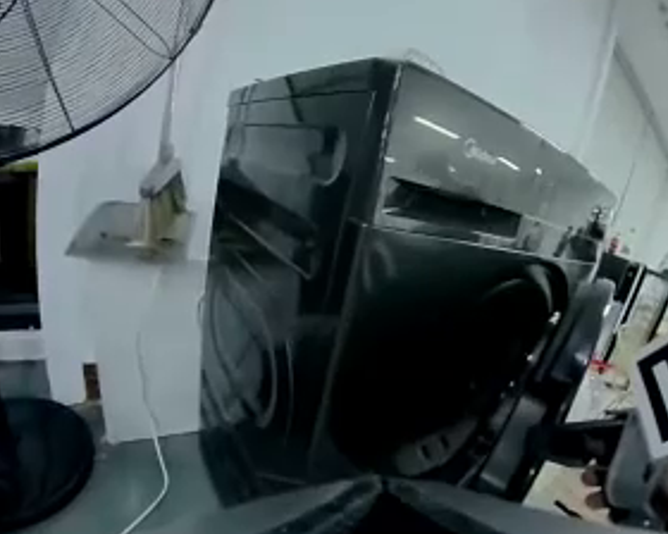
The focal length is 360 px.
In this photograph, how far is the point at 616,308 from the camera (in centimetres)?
157.4

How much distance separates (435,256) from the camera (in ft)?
1.09

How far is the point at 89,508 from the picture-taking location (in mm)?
635

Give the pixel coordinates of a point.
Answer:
[378,506]

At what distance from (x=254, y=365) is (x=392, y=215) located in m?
0.32

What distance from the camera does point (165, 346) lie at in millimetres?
816

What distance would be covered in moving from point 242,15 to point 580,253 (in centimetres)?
94.2

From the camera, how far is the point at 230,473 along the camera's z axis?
0.66 m

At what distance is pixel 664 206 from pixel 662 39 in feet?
10.52

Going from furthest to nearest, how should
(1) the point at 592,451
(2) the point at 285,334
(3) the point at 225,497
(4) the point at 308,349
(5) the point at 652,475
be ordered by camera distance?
(3) the point at 225,497 > (2) the point at 285,334 > (4) the point at 308,349 > (1) the point at 592,451 > (5) the point at 652,475

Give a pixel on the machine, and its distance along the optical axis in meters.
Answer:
(332, 263), 0.324 meters

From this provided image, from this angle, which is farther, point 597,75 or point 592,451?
point 597,75

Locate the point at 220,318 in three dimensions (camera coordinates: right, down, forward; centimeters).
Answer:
(-20.8, 9.1, 64.8)

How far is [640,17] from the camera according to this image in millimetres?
1776

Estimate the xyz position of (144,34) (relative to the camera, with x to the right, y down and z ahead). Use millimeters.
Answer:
(-407, -492, 668)

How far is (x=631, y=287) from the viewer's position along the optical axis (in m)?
2.18

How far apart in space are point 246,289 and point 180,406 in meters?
0.57

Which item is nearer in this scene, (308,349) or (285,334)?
(308,349)

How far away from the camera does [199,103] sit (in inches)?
33.69
